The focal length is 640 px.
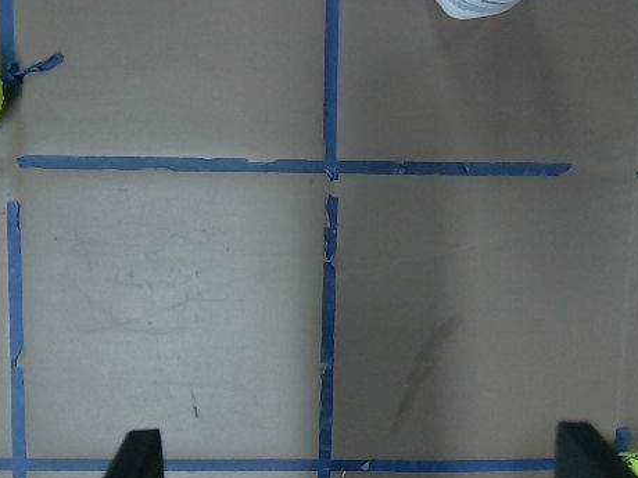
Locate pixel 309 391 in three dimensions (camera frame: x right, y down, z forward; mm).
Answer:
(-7, 121, 514)

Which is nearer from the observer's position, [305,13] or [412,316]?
[305,13]

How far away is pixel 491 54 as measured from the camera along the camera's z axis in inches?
18.90

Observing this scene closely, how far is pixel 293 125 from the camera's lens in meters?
0.481

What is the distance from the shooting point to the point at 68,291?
49.3cm

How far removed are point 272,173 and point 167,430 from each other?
8.67 inches

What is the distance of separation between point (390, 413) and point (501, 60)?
289 mm

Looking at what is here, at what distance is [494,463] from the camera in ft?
1.744

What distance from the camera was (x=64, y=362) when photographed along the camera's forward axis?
19.73 inches

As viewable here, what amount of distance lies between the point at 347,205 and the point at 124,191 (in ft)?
0.558

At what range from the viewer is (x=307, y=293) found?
50.2cm

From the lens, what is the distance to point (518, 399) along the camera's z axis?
0.524 meters

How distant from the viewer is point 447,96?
19.02 inches

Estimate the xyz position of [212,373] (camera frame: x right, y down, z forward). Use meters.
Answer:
(-0.083, 0.105, 0.508)

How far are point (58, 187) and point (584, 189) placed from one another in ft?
1.321

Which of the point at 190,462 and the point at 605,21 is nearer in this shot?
the point at 605,21

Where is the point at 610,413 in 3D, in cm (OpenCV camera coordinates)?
(23.6, 14.1, 53.0)

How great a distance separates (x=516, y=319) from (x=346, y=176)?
0.580 ft

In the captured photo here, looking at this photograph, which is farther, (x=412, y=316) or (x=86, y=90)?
(x=412, y=316)

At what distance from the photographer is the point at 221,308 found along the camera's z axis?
500 mm

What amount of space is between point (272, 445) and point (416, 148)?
26.1 cm
